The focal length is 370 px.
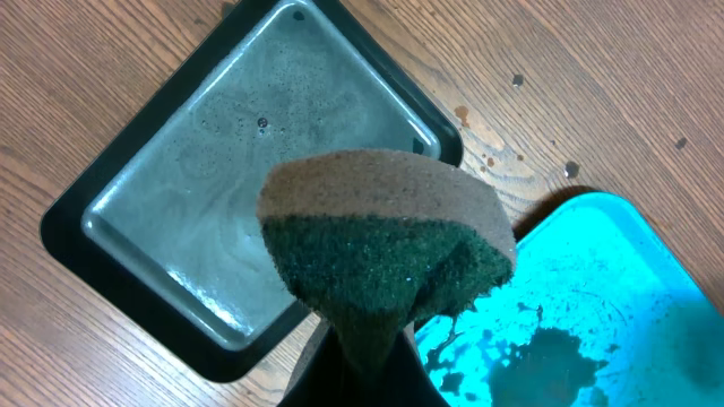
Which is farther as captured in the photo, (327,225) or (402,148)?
(402,148)

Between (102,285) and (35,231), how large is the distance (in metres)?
0.086

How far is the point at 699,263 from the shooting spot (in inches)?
13.15

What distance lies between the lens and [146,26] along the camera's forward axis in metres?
0.273

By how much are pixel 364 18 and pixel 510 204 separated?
19.2 cm

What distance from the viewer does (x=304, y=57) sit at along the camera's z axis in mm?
277

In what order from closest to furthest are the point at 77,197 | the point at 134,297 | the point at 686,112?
the point at 77,197, the point at 134,297, the point at 686,112

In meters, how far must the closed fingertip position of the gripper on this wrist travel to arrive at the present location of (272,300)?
0.232

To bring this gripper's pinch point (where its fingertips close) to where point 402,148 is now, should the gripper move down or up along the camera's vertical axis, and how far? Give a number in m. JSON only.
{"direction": "up", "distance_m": 0.079}

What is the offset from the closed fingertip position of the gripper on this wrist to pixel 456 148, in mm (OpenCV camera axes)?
(70, -75, 176)

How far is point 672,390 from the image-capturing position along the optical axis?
0.351m

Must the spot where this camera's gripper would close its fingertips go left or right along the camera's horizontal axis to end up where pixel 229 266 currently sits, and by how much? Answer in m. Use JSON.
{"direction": "left", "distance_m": 0.109}

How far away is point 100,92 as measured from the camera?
279 millimetres

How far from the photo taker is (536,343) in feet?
1.094

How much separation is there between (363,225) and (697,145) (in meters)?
0.386

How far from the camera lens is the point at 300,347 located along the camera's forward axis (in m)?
0.326

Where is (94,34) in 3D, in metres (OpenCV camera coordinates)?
(-0.201, -0.128, 0.272)

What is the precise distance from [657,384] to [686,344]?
0.047 meters

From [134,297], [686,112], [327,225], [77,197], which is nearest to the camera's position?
[327,225]

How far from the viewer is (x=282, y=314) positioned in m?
0.310

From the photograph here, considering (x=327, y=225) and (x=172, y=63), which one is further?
(x=172, y=63)

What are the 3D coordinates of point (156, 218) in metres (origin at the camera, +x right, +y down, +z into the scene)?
(-0.164, 0.011, 0.291)

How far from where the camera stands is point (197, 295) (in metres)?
0.305

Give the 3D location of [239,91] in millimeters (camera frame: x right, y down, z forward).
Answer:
(-94, -86, 278)

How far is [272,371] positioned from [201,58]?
263 mm

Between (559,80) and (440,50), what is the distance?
102 millimetres

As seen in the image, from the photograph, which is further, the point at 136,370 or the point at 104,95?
the point at 136,370
